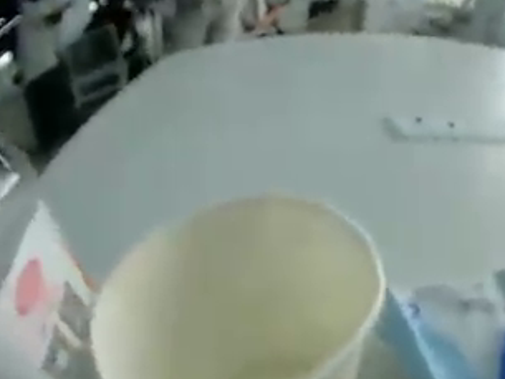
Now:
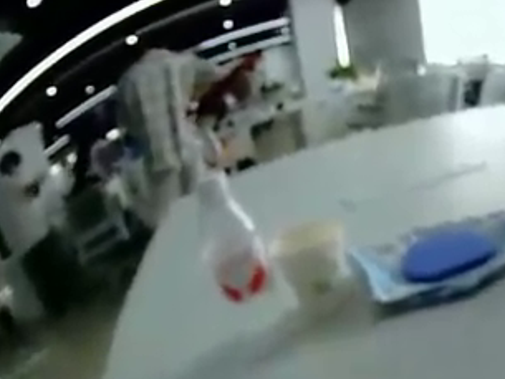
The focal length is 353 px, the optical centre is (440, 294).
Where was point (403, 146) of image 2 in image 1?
[490, 70]
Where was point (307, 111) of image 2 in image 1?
[374, 4]
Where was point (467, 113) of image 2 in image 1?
out of view
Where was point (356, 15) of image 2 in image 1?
out of view
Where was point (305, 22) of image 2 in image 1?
out of view
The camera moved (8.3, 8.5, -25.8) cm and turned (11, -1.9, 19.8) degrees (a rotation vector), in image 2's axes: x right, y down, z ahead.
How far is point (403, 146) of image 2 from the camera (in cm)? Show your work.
Match in image 1: (490, 70)
Lens distortion: too large to triangulate
Estimated depth ~ 85.3 cm
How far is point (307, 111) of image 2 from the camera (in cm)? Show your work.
Match in image 1: (374, 4)
Lens distortion: too large to triangulate
Estimated depth ~ 262.3 cm
